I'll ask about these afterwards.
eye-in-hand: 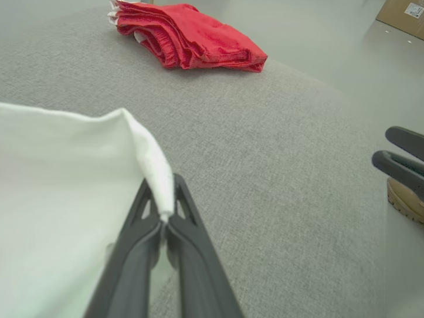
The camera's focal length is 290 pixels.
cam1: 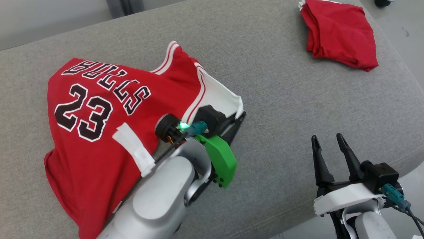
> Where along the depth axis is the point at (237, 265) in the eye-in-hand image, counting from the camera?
About 199 millimetres.
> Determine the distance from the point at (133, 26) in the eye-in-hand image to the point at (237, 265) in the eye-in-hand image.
About 305 millimetres.
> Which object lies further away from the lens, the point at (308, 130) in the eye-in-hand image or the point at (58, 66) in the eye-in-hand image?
The point at (308, 130) in the eye-in-hand image.
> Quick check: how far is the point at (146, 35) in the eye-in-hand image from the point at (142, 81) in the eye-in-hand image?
About 71 millimetres.
